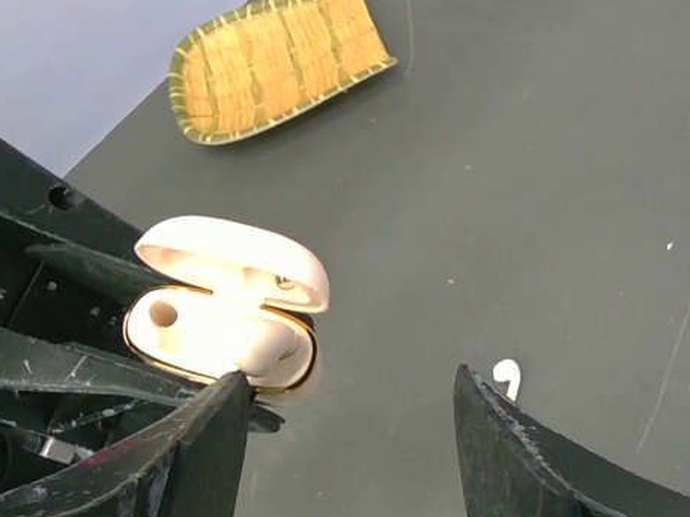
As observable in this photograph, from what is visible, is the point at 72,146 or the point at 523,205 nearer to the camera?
the point at 523,205

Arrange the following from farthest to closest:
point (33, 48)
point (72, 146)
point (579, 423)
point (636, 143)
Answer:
point (72, 146)
point (33, 48)
point (636, 143)
point (579, 423)

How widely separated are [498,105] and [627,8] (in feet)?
0.50

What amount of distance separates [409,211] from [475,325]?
0.384ft

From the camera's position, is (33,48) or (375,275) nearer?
(375,275)

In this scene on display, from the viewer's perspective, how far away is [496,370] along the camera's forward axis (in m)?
0.41

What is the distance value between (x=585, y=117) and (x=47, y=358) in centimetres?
45.8

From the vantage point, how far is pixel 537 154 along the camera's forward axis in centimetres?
48.7

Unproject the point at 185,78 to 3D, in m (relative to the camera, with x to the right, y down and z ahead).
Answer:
(-0.159, -0.179, 0.608)

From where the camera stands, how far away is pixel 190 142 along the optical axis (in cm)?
60.3

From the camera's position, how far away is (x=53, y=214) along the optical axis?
0.566 ft

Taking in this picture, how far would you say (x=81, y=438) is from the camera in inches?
7.65

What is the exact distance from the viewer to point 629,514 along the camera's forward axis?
6.2 cm

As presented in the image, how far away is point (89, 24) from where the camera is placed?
2.029 ft

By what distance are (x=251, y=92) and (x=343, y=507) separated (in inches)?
15.96

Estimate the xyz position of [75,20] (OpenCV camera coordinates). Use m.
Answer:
(-0.266, -0.235, 0.607)

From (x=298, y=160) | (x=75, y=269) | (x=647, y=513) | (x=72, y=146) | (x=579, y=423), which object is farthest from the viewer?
(x=72, y=146)

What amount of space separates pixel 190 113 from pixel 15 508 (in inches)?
21.84

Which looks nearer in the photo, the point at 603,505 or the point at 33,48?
the point at 603,505

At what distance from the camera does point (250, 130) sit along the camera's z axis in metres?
0.54

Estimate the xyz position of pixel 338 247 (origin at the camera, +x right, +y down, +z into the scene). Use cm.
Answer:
(-0.5, -0.9, 49.7)

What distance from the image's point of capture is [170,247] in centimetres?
15.1

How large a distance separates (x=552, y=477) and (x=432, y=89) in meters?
0.51
